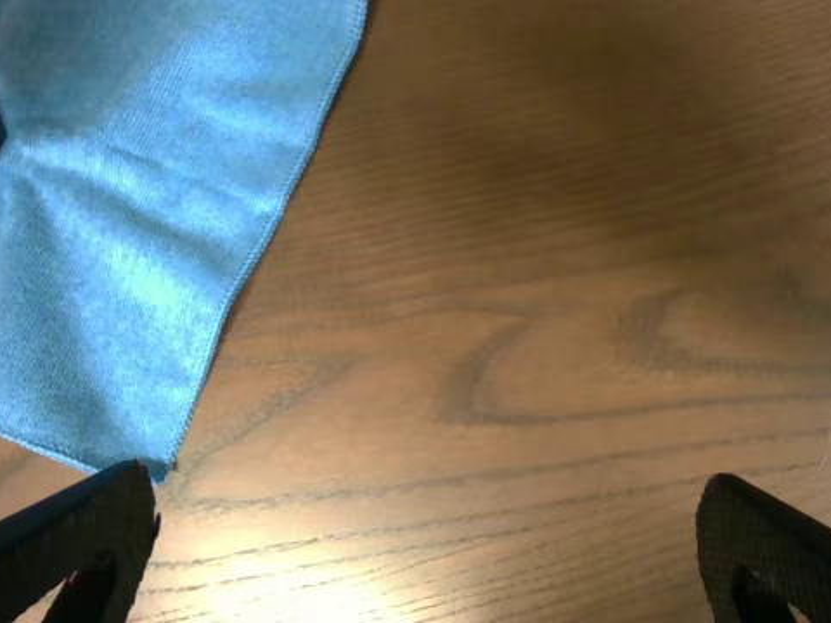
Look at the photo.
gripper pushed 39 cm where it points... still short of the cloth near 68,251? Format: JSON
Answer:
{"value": false}
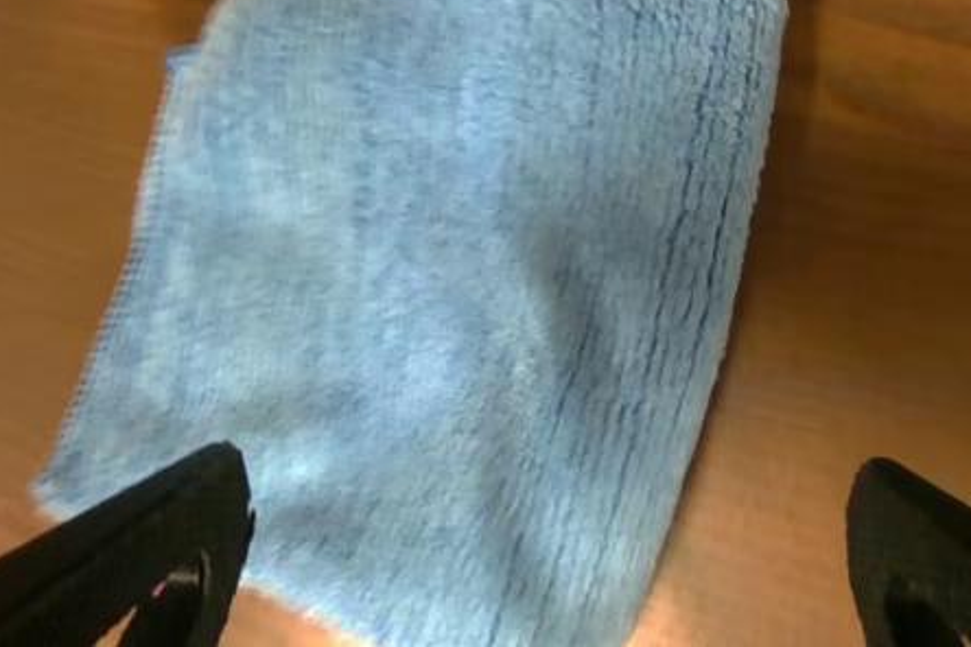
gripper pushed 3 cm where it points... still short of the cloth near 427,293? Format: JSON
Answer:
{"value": true}
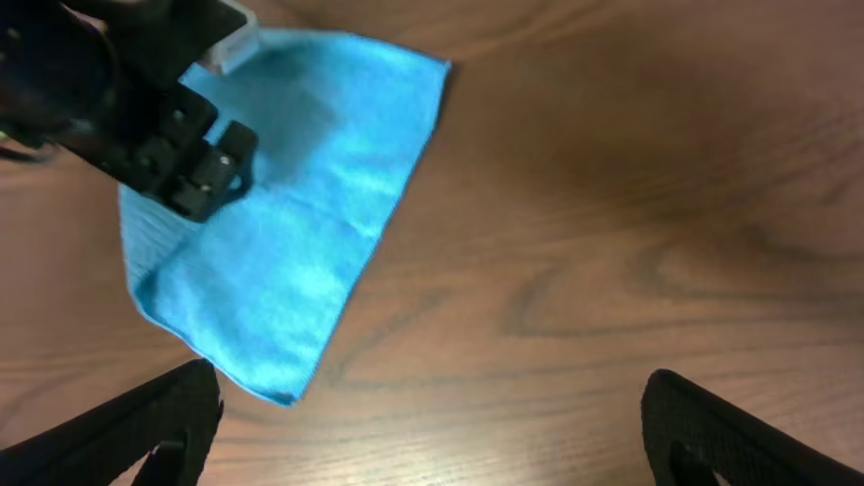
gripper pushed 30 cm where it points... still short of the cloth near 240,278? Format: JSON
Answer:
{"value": false}
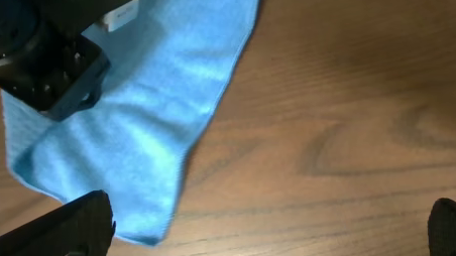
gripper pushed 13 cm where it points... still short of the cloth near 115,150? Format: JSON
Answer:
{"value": true}
